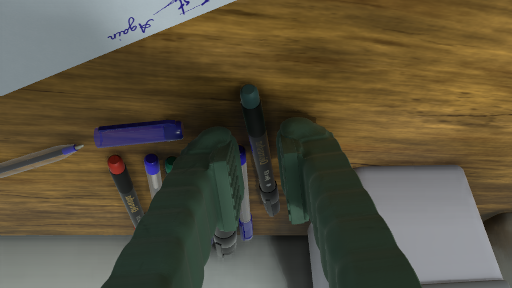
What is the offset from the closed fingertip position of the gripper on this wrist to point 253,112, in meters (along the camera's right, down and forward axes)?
(-0.003, -0.025, -0.023)

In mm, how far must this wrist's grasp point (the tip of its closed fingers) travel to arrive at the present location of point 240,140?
24

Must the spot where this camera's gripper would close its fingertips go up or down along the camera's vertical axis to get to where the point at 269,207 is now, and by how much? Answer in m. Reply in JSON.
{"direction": "down", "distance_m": 0.030}

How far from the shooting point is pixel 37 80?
192 mm

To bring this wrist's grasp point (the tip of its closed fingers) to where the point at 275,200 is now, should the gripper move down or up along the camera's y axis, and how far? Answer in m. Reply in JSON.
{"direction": "down", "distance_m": 0.025}

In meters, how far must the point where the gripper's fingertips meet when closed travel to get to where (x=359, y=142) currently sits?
0.064

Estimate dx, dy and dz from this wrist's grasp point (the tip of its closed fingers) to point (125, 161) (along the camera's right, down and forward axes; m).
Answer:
(-0.074, -0.001, 0.028)

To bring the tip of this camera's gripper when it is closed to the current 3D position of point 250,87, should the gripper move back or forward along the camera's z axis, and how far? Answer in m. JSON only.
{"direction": "back", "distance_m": 0.031}

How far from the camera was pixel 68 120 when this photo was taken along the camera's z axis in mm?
221

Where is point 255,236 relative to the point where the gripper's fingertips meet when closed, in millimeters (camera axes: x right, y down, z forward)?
(-2, 67, 168)

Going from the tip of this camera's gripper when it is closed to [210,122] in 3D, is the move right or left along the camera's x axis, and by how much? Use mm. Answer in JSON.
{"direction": "left", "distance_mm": 24}

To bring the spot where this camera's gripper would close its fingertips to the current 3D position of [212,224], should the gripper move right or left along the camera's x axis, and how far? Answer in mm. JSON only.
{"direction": "left", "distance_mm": 19}

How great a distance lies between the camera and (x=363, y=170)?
0.288 m

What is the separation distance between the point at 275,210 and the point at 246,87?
0.134 m

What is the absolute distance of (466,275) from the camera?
261mm

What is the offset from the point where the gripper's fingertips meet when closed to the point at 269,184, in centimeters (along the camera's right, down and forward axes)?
(0.6, 1.3, 4.7)

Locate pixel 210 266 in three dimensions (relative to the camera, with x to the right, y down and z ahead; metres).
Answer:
(-0.036, 0.098, 0.380)

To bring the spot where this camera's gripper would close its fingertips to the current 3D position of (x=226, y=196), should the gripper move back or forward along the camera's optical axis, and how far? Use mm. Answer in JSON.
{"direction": "back", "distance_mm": 33}
